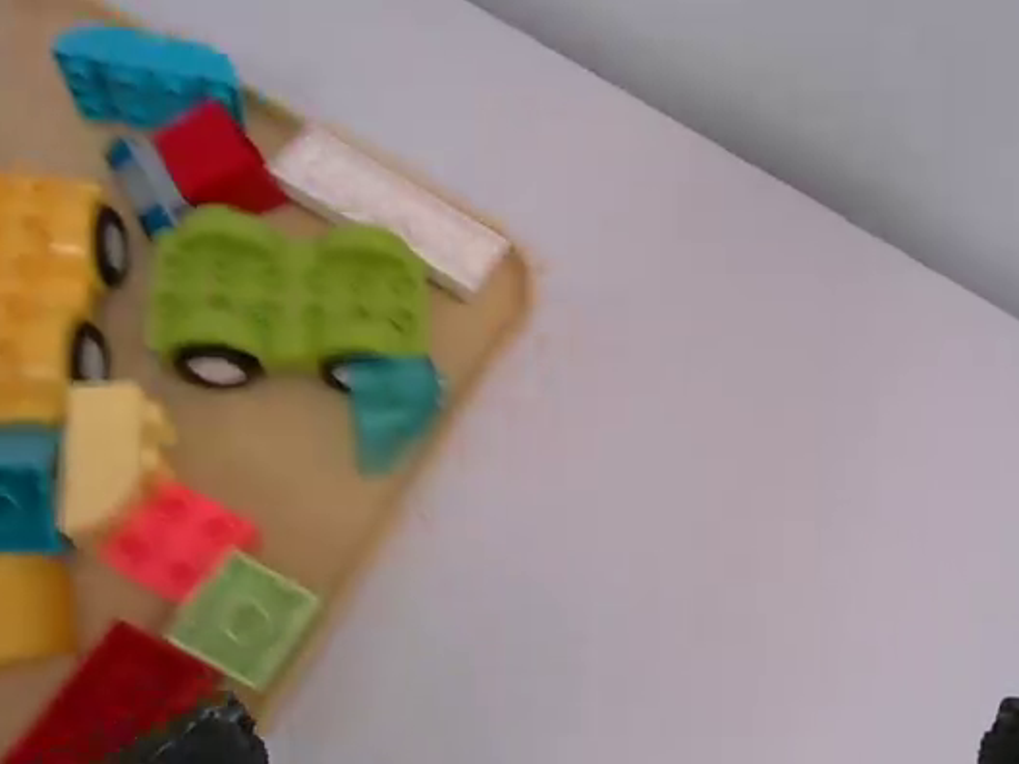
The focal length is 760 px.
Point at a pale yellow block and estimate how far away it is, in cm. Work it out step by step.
Pixel: (107, 458)
Edge pixels: (109, 528), (123, 380)
Apparent size = sqrt((123 - 109)**2 + (528 - 380)**2) = 149 px
True size ~ 4.7 cm
Distance = focal length * true size / apparent size = 760 * 4.7 / 149 = 24.0 cm
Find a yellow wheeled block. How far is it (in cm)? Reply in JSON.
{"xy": [29, 294], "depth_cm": 24.4}
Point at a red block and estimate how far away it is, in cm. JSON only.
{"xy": [116, 716], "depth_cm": 21.2}
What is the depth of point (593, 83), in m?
0.393
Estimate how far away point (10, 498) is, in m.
0.222
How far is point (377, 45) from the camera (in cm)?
36.5
